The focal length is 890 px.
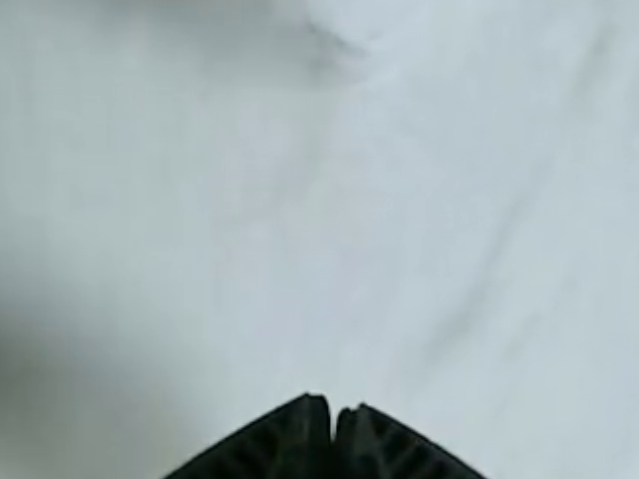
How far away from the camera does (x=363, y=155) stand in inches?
8.32

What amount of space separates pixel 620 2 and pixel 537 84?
25mm

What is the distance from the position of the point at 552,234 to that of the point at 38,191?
123 mm

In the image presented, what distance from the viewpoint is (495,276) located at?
0.716ft

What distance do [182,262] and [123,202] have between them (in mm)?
20

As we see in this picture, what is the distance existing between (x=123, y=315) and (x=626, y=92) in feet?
0.432

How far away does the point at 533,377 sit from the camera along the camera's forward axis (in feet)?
0.738

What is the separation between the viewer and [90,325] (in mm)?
225

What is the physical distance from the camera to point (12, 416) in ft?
0.764

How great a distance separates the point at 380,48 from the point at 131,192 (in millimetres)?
67

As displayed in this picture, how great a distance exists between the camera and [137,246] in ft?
0.720

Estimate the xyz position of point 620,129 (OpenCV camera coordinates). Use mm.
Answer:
(70, -26, 207)

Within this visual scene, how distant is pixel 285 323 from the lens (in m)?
0.224

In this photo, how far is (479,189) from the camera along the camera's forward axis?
213mm

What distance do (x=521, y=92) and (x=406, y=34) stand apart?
29 millimetres

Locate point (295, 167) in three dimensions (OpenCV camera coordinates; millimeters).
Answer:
(-5, -17, 213)

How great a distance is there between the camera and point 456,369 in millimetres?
225

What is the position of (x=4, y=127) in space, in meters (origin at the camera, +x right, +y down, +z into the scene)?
(-0.072, -0.025, 0.213)
